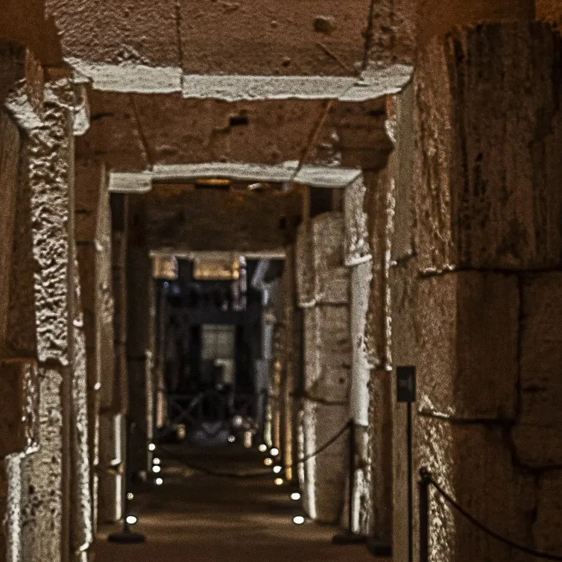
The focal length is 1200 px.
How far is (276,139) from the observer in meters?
8.88

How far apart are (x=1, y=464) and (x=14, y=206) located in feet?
4.09

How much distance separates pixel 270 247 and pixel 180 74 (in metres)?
7.83

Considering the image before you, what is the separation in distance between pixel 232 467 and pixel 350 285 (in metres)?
6.28

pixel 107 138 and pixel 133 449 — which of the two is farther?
pixel 133 449

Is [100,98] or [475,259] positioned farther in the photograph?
[100,98]

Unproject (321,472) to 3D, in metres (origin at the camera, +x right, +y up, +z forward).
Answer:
(0.35, -1.67, 10.51)

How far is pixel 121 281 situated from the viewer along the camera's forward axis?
1182 cm

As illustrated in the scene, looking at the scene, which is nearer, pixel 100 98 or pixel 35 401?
pixel 35 401

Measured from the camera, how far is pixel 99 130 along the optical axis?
8.75m

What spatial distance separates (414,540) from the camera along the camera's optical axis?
19.7 ft

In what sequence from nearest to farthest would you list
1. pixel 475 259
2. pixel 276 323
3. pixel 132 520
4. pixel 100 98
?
pixel 475 259, pixel 100 98, pixel 132 520, pixel 276 323

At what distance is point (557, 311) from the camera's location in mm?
5346

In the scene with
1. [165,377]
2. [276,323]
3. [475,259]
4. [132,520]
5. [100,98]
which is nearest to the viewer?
[475,259]

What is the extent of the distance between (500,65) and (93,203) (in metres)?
3.70

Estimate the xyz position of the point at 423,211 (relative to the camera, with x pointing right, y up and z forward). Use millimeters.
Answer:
(681, 332, 5802)

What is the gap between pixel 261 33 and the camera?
5707 mm

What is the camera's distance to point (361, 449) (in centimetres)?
966

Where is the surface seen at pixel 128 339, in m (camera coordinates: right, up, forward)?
(-1.70, -0.65, 13.36)

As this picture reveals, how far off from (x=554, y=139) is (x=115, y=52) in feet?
6.73

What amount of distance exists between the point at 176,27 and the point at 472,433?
2317mm

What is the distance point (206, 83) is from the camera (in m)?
5.94

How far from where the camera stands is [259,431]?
790 inches
